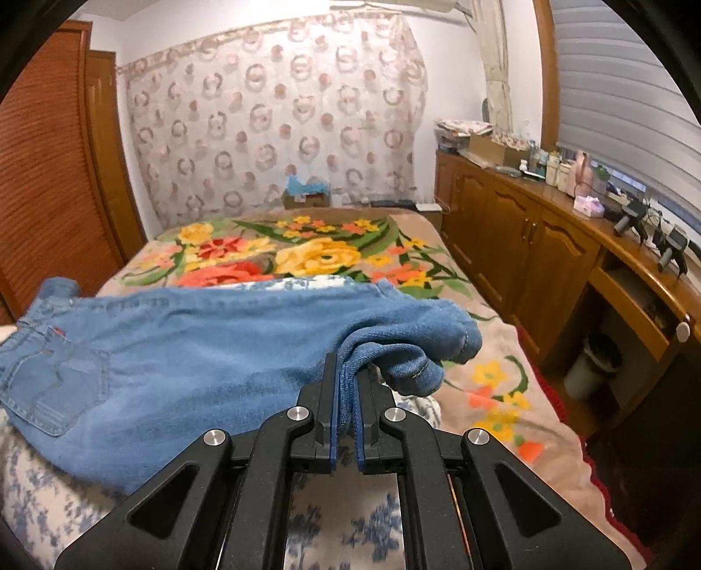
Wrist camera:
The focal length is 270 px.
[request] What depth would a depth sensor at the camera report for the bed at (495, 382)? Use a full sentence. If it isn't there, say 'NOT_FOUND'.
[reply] The estimated depth of the bed at (495, 382) from the camera is 49.1 centimeters.
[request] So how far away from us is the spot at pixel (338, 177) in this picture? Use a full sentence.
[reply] Looking through the camera, the spot at pixel (338, 177) is about 186.3 centimeters away.
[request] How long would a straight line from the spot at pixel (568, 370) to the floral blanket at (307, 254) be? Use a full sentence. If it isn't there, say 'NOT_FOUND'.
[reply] The real-world distance between the spot at pixel (568, 370) and the floral blanket at (307, 254) is approximately 138.2 centimeters.
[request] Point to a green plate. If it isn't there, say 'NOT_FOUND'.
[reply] NOT_FOUND
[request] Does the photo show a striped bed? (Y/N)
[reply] N.
